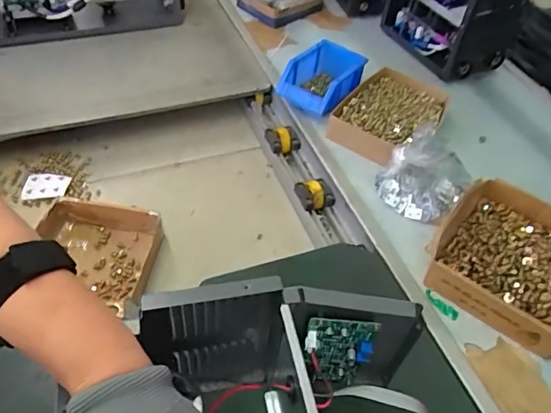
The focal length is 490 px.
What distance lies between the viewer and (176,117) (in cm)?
101.1

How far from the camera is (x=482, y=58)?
1046 mm

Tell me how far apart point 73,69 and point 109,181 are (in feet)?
1.061

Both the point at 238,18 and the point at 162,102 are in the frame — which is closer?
the point at 162,102

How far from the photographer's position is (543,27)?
1346 millimetres

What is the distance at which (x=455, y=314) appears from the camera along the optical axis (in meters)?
0.663

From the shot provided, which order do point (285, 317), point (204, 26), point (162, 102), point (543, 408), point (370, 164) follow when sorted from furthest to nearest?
point (204, 26), point (162, 102), point (370, 164), point (543, 408), point (285, 317)

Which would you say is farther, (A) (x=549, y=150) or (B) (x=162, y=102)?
(B) (x=162, y=102)

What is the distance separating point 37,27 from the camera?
102.0 cm

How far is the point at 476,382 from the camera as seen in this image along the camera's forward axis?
23.68 inches

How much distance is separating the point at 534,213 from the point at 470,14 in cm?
40.2

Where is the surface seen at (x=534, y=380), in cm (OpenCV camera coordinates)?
(31.8, 21.5, 61.7)

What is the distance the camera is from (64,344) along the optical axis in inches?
11.02

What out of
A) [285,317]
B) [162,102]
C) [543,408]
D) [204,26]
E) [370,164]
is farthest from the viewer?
[204,26]

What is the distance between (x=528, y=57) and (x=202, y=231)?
3.085 feet

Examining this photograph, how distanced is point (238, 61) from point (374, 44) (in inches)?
12.73

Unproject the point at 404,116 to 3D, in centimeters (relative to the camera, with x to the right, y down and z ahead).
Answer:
(23.6, -16.6, 91.0)

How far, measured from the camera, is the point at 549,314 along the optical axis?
2.166ft

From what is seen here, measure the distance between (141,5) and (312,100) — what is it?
512 millimetres

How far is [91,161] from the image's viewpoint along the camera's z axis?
92.2 centimetres

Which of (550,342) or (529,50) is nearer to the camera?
(550,342)

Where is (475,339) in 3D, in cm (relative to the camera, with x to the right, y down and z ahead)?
(25.9, 17.2, 64.8)

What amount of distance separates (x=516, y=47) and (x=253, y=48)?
651mm
